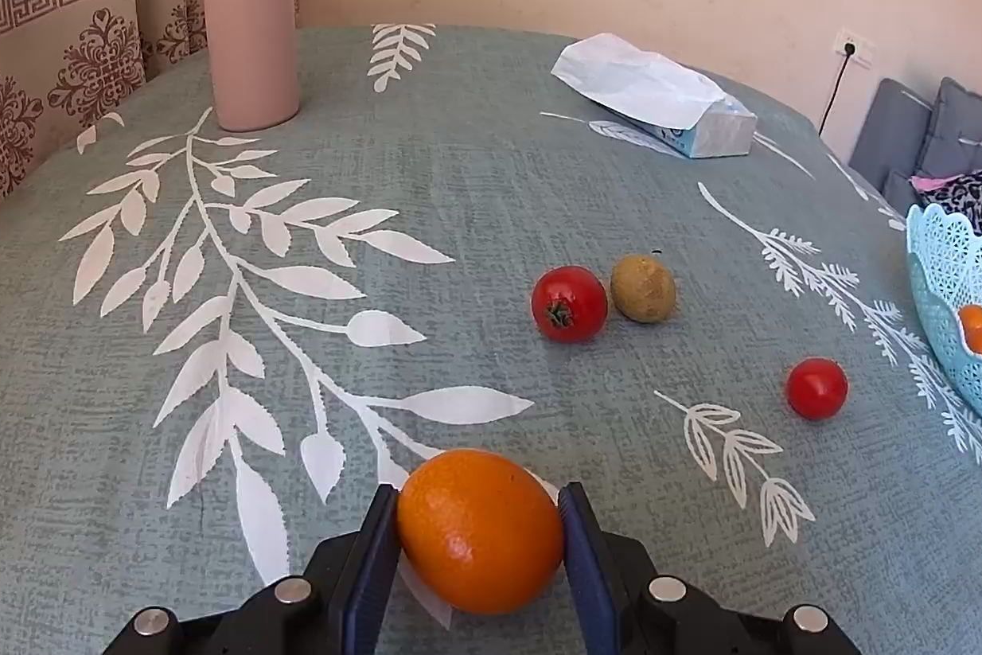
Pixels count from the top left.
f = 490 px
Query: What distance separates the small tomato near <817, 388> from the camera?
1. 0.48 m
2. 0.28 m
3. 0.09 m
4. 0.16 m
Result: 4
Query: For a two-finger grasp, how wide is the orange near <481, 532>?
1. 0.04 m
2. 0.08 m
Result: 1
Query: How far does the small tomato near <817, 388> sit from the tissue box near <676, 102>?
1. 0.24 m
2. 0.36 m
3. 0.55 m
4. 0.16 m
Result: 1
Query: How far away does the kiwi near <642, 289> sit from the point where this was shot?
1. 0.18 m
2. 0.13 m
3. 0.27 m
Result: 1
Query: Need the farther of the large tomato near <569, 302> and the pink tumbler near <251, 22> from the camera.
1. the large tomato
2. the pink tumbler
Result: 2
